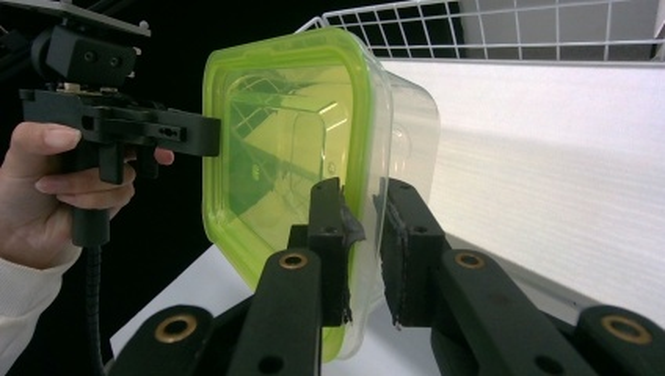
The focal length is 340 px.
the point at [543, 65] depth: 22.8 cm
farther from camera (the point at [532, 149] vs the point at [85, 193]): The point at [85, 193]
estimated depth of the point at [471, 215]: 17.1 cm
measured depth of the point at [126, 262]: 120.7 cm
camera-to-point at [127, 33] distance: 23.3 cm
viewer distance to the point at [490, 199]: 17.3 cm
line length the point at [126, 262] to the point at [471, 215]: 133.5 cm
